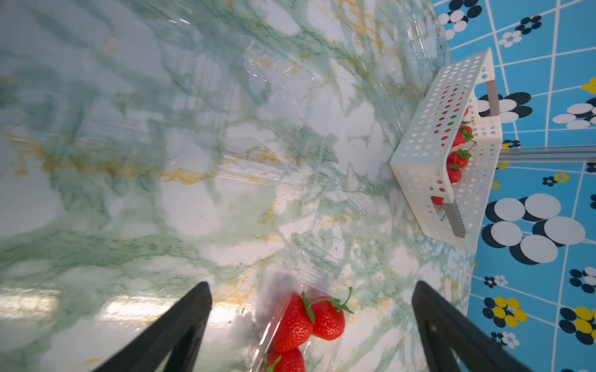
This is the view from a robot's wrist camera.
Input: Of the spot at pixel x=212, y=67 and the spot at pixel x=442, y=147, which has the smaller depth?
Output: The spot at pixel x=212, y=67.
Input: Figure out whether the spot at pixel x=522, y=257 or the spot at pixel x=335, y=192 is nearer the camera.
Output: Pretty sure it's the spot at pixel x=335, y=192.
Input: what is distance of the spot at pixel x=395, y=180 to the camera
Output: 350 millimeters or so.
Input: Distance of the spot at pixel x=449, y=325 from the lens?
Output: It's 72 millimeters away.
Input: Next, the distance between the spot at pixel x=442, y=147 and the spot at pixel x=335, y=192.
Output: It comes to 159 millimeters.
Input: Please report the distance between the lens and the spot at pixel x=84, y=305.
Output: Around 131 millimeters.
